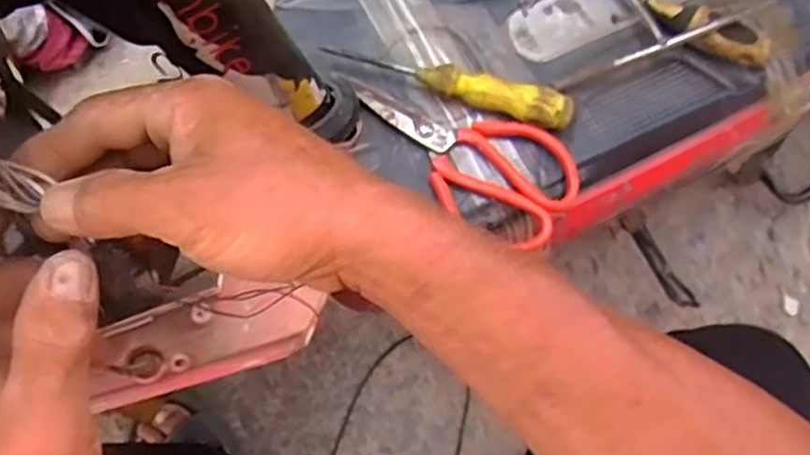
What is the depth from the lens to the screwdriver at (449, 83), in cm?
54.9
